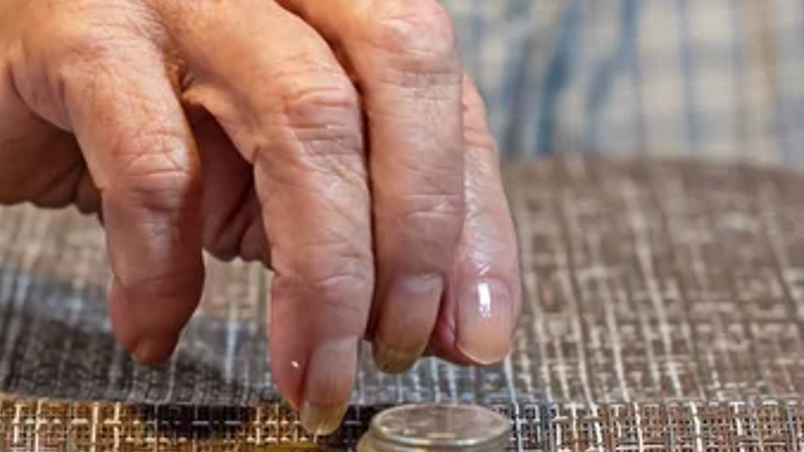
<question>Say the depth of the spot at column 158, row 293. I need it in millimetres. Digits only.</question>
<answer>490</answer>
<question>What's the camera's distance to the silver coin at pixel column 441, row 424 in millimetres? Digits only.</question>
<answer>454</answer>
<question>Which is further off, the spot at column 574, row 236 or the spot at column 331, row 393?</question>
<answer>spot at column 574, row 236</answer>
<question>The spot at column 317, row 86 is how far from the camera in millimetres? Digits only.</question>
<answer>460</answer>
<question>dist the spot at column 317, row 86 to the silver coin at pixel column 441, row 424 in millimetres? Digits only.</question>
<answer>58</answer>
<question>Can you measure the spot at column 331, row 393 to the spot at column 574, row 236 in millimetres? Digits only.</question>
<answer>149</answer>
